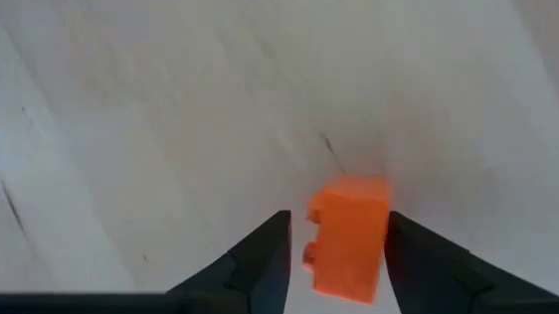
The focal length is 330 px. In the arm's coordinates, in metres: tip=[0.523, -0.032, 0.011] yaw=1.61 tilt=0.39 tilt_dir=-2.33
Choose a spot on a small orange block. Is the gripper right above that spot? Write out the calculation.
Small orange block: pixel (349, 247)
Going straight down, the gripper lands at: (338, 227)
Error right in the image ≈ 0.005 m
Error up in the image ≈ -0.003 m
Image right, in the arm's axes = (cos(yaw), sin(yaw)) = (cos(1.61), sin(1.61)) = (-0.039, 0.999)
Image up, in the arm's axes = (-sin(yaw), cos(yaw)) = (-0.999, -0.039)
Move = error right · image right + error up · image up = 0.005 · (-0.039, 0.999) + (-0.003) · (-0.999, -0.039) = (0.003, 0.005) m
New position = tip + move = (0.523, -0.032) + (0.003, 0.005) = (0.526, -0.027) m
Length of the move = √(0.003² + 0.005²) = 0.006 m
Lined up (within 0.02 m)? 0.006 < 0.02, so yes
